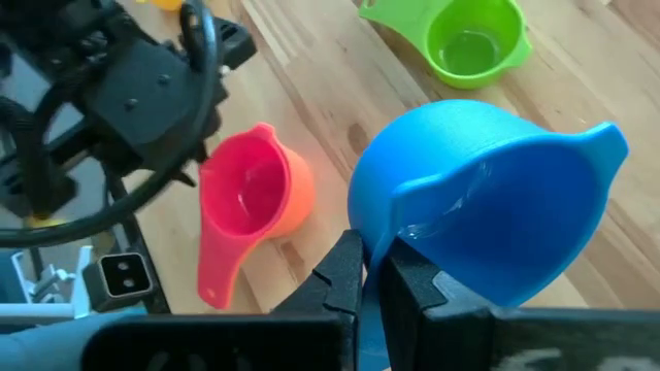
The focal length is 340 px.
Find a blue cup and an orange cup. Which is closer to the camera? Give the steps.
Blue cup: pixel (482, 186), depth ≈ 13.7 cm
Orange cup: pixel (255, 174), depth ≈ 29.9 cm
Comparison: 13.7 < 29.9
Closer: blue cup
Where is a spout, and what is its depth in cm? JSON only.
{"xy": [603, 144], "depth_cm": 8.7}
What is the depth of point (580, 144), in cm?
8.7
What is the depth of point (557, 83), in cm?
24.0
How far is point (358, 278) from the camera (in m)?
0.072
